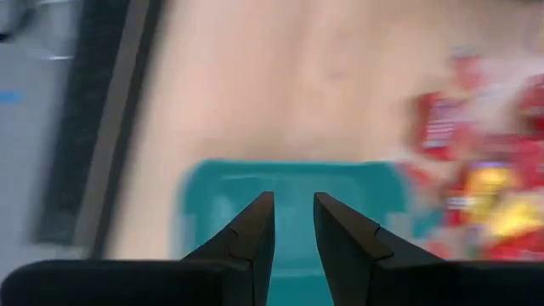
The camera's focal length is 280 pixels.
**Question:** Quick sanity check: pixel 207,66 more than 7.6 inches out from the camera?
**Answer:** yes

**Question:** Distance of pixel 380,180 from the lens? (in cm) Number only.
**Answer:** 32.2

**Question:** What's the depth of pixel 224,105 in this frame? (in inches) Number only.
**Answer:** 12.0

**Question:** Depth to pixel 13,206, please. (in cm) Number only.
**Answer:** 27.3

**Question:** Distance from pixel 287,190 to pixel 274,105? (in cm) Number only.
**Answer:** 9.6

